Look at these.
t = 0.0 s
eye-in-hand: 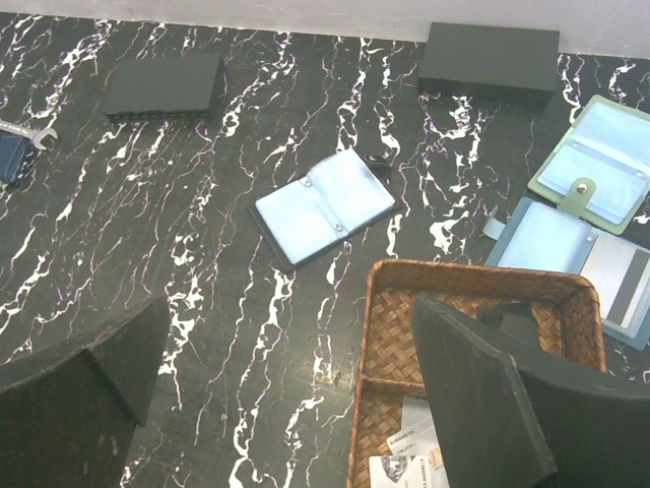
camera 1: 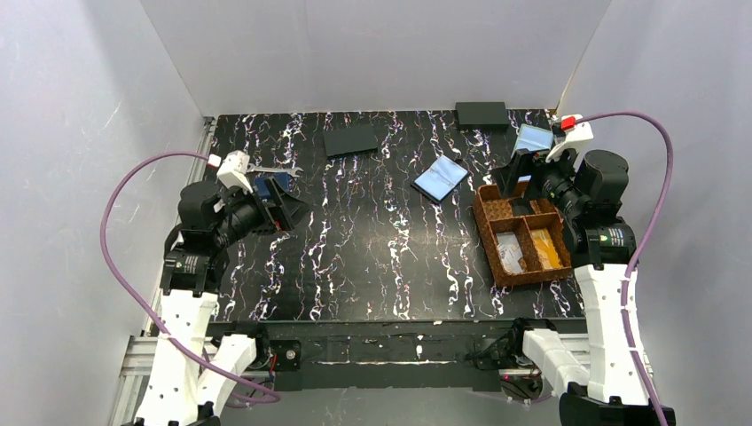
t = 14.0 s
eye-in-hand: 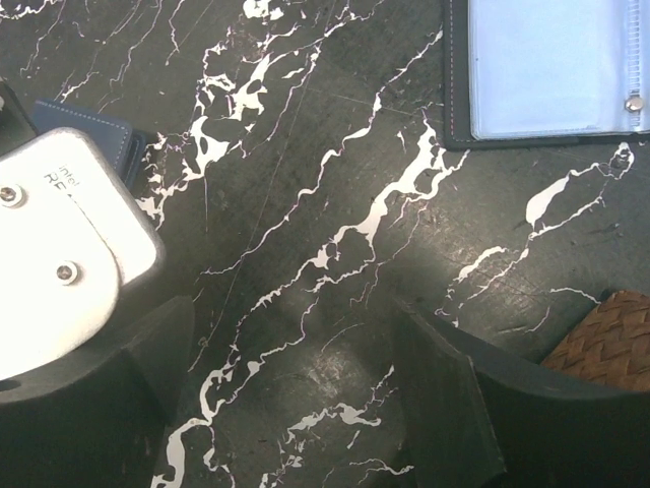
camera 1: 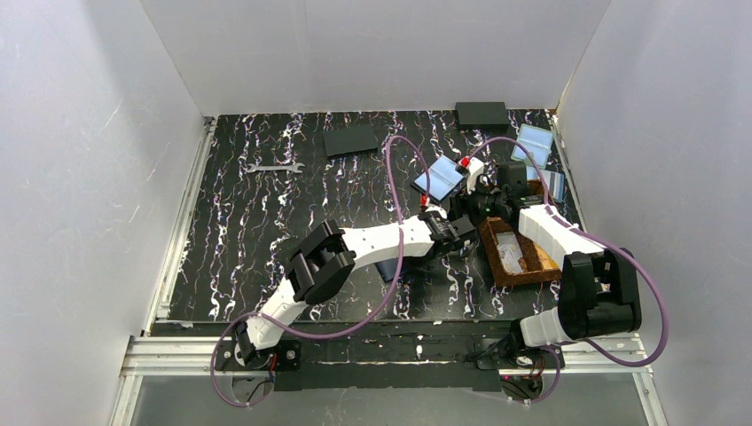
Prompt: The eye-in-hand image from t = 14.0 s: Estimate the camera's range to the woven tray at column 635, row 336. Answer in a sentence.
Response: Judging by eye, the woven tray at column 635, row 336 is 15.8 cm from the camera.

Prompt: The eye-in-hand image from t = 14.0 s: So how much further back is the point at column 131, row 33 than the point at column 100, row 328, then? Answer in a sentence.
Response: The camera's distance to the point at column 131, row 33 is greater than its distance to the point at column 100, row 328 by 16.7 cm.

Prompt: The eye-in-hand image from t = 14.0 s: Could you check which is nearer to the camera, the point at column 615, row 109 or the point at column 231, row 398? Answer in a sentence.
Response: Of the point at column 615, row 109 and the point at column 231, row 398, nearest the camera position is the point at column 615, row 109.

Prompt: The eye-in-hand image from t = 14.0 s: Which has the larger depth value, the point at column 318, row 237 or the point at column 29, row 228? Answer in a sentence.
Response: Comparing how far the point at column 318, row 237 and the point at column 29, row 228 are from the camera, the farther is the point at column 318, row 237.

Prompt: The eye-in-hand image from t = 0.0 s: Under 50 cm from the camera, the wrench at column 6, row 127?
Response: No

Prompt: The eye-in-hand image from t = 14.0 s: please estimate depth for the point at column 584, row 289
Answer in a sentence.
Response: The z-distance from the camera to the point at column 584, row 289 is 20.7 cm.

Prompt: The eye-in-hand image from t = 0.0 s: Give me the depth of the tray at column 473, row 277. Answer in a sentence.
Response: Looking through the camera, the tray at column 473, row 277 is about 41.8 cm away.

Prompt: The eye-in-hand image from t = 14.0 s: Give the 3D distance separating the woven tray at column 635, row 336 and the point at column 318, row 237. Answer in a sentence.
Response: A string stretched from the woven tray at column 635, row 336 to the point at column 318, row 237 would measure 13.8 cm.

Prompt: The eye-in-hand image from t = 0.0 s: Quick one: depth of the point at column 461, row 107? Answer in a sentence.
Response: The distance between the lens and the point at column 461, row 107 is 57.2 cm.

